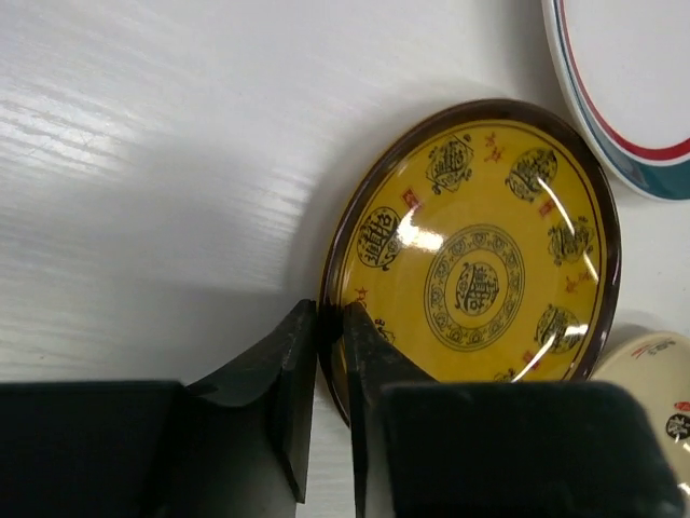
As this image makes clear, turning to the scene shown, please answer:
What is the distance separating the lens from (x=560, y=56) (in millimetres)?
168

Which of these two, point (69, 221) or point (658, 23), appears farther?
point (658, 23)

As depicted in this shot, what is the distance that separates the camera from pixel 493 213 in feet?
0.560

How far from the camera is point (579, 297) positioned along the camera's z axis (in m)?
0.194

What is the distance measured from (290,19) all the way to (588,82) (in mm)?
137

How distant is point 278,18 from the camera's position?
0.425 ft

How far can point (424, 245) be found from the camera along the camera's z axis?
6.31 inches

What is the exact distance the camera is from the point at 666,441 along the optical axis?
261 mm

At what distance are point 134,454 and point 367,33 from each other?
14.6 cm

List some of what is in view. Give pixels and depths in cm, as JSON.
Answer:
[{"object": "mustard plate", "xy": [474, 259], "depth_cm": 17.1}]

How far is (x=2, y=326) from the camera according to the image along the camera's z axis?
0.111 metres

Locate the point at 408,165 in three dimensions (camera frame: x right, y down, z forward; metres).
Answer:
(0.021, -0.035, 0.149)

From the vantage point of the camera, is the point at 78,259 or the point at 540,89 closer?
the point at 78,259

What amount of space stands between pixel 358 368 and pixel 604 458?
0.061m

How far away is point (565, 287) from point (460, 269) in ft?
0.196

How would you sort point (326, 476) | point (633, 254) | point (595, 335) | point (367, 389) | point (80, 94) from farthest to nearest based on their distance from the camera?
point (633, 254) > point (595, 335) > point (326, 476) > point (80, 94) > point (367, 389)

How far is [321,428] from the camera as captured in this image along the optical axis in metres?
0.157

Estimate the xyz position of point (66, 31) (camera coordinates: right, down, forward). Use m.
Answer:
(-0.072, -0.060, 0.107)
